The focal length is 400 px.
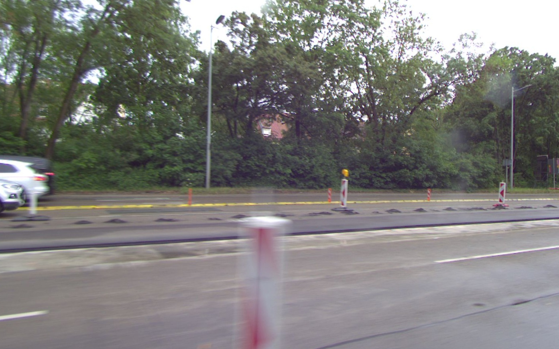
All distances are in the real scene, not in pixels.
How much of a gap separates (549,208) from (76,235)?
1955cm

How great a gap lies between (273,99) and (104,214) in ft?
57.3

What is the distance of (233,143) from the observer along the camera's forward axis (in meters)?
26.5

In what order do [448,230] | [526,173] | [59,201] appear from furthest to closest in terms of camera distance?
1. [526,173]
2. [59,201]
3. [448,230]

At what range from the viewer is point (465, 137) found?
1772 inches

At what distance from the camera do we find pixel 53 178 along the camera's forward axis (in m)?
15.0

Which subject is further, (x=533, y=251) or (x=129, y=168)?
(x=129, y=168)

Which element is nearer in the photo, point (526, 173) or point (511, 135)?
point (511, 135)

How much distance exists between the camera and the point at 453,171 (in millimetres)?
35673

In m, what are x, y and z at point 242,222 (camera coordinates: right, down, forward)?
(-1.02, 1.29, 11.10)

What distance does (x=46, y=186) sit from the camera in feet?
48.7

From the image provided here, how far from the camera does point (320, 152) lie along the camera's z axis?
29277mm

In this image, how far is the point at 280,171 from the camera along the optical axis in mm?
28152

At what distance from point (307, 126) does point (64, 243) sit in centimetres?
2863

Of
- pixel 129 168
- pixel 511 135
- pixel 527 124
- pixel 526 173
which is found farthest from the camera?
pixel 527 124

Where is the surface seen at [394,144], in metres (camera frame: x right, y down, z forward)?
(9.22, -2.30, 31.42)

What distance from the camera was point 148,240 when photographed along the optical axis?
839cm

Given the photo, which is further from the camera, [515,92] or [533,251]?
[515,92]

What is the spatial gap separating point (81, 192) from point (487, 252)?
18.6m

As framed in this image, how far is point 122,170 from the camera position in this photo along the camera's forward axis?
23.2 m

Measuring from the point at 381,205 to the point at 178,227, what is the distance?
34.3 ft

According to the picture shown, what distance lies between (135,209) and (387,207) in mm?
9758

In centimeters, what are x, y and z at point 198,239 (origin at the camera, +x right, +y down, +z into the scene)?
(-179, 137, 879)
